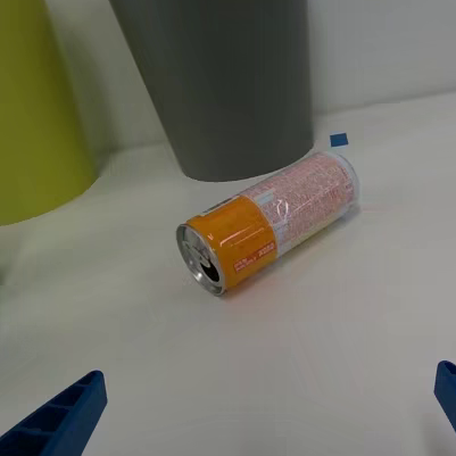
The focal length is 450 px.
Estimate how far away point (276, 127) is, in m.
0.439
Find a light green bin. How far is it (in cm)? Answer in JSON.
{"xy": [36, 94], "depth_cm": 43.8}
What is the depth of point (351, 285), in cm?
28.1
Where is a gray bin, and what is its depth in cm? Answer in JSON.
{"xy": [207, 35], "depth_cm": 37.4}
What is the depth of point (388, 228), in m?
0.329
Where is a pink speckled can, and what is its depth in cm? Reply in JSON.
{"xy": [271, 217], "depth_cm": 28.9}
